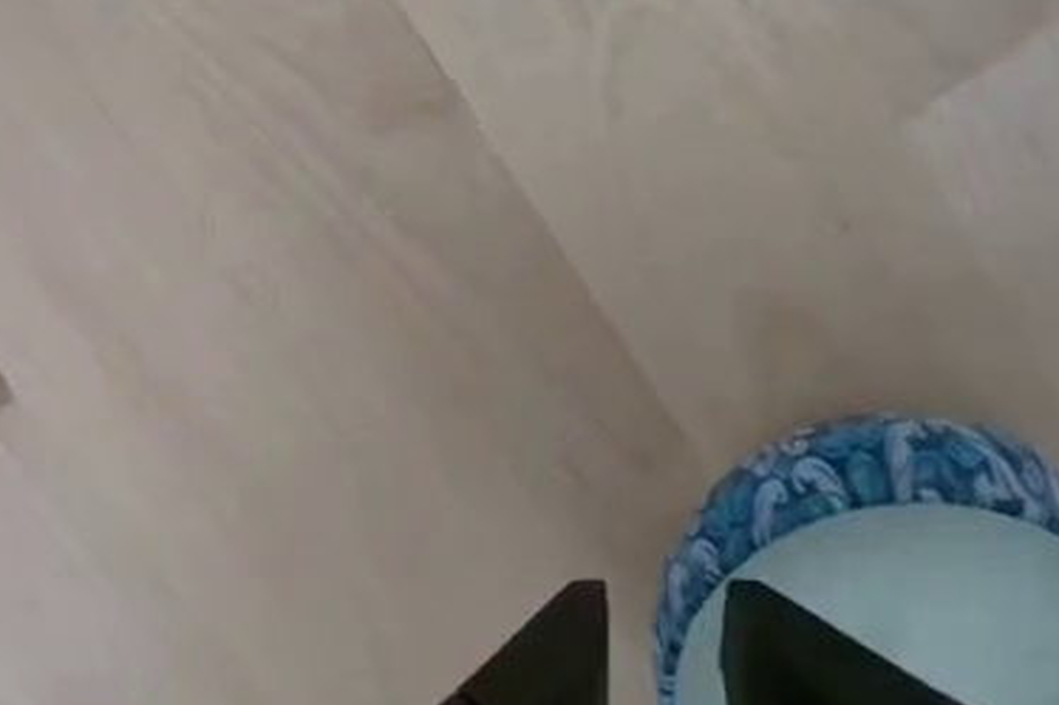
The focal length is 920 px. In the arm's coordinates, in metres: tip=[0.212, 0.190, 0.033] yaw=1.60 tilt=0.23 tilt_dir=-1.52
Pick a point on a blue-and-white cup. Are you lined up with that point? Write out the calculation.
Blue-and-white cup: at (938, 624)
Where the gripper would land: (663, 597)
Gap right in the picture ~ 0.032 m
Gap up in the picture ~ 0.000 m
Picture right, in the arm's axes = (cos(yaw), sin(yaw)) = (cos(1.60), sin(1.60)) = (-0.029, 1.000)
Picture up, in the arm's axes = (-sin(yaw), cos(yaw)) = (-1.000, -0.029)
Move = gap right * picture right + gap up * picture up = 0.032 * (-0.029, 1.000) + 0.000 * (-1.000, -0.029) = (-0.001, 0.032) m
Target = tip + move = (0.212, 0.190) + (-0.001, 0.032) = (0.211, 0.222) m
Distance to move = sqrt((-0.001)**2 + 0.032**2) = 0.032 m
Lined up (within 0.02 m)? 0.032 >= 0.02, so no
